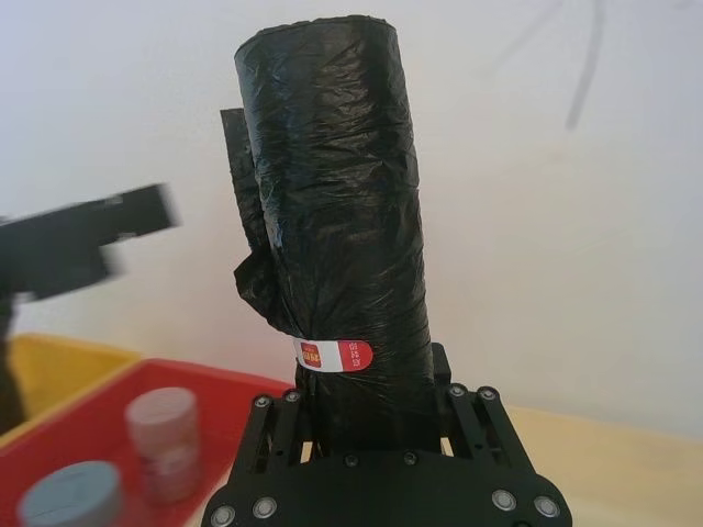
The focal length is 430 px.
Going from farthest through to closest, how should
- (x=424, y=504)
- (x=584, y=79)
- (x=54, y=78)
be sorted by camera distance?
1. (x=54, y=78)
2. (x=584, y=79)
3. (x=424, y=504)

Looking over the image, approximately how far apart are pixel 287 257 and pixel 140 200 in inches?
2.12

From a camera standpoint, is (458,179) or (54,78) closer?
(458,179)

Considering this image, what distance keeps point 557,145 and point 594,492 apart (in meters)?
0.250

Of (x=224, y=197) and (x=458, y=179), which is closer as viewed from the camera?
(x=458, y=179)

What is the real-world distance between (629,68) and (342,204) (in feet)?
0.853

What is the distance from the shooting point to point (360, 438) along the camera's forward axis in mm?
130

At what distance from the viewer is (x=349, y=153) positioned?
0.107 meters

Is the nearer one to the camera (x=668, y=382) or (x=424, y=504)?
(x=424, y=504)

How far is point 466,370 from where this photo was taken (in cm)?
40.0

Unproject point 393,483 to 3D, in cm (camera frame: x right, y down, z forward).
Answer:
(1.1, 5.5, 10.8)

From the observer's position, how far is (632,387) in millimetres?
349

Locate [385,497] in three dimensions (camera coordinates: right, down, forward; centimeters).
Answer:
(0.9, 5.6, 10.3)

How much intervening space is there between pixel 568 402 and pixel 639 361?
2.80 inches

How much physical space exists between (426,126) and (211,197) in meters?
0.238

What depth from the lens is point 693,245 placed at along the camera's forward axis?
28.8cm

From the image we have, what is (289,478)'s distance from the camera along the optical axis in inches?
4.30

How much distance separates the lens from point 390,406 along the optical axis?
0.124m

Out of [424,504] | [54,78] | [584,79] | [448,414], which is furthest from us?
[54,78]

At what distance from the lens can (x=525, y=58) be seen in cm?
29.0

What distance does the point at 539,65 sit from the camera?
0.943 feet

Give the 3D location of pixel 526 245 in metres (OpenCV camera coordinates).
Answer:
(0.138, -0.014, 0.332)

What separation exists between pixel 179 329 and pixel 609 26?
0.509m
